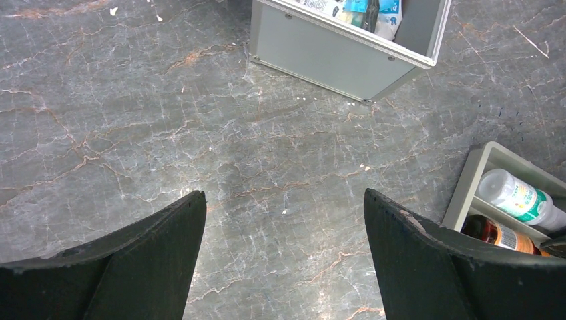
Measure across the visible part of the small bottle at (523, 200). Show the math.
True size ≈ 4.0 cm
Opposite edges: (514, 217), (532, 186)
Size in the image = √((532 − 514)² + (217 − 186)²) = 36 px
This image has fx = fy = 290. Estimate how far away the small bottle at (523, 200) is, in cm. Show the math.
Distance = focal length × true size ÷ size in the image = 290 × 4.0 ÷ 36 = 32.2 cm
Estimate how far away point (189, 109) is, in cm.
31.5
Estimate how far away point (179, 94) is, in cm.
31.4
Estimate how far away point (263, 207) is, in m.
0.32
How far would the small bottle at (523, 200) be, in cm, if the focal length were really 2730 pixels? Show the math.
Distance = focal length × true size ÷ size in the image = 2730 × 4.0 ÷ 36 = 303.3 cm
